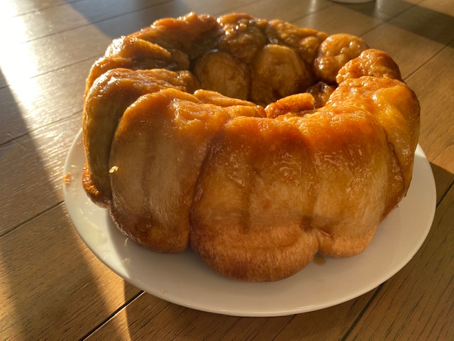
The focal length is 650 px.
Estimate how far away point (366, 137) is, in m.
0.463
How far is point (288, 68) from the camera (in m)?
0.596
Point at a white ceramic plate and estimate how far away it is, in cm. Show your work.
Pixel: (257, 295)
Edge pixels: (84, 241), (413, 255)
Size in the image = √((413 − 84)² + (255 − 241)²) = 329 px
Physical size ≈ 24.5 cm
Depth = focal length × physical size / size in the image = 650 × 24.5 / 329 = 48.4 cm
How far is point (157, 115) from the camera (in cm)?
46.5
